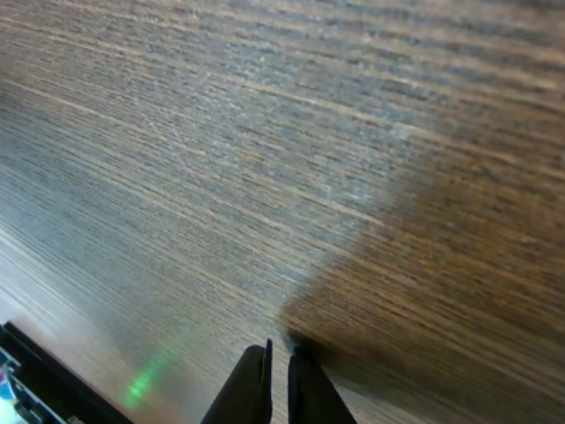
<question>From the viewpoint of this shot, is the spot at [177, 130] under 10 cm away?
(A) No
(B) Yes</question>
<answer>(B) Yes</answer>
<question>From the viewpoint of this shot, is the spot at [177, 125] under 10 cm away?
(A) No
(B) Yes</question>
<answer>(B) Yes</answer>
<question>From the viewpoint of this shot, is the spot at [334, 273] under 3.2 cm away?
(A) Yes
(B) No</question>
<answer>(B) No</answer>
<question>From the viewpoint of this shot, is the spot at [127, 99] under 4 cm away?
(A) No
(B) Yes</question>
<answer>(A) No</answer>
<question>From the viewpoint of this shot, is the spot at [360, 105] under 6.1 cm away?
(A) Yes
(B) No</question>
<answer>(A) Yes</answer>
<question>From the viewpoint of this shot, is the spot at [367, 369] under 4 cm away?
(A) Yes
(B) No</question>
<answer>(B) No</answer>
